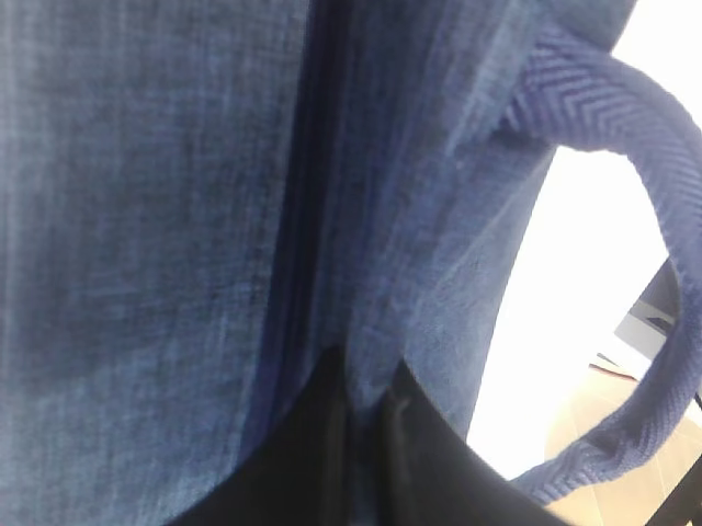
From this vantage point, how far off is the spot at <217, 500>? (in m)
0.066 m.

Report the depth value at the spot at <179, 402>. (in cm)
11.2 cm.

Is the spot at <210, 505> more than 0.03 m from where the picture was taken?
Yes.

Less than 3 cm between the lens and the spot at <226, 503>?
No.

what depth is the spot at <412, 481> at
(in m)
0.070 m.

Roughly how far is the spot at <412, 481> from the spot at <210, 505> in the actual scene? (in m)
0.025 m.

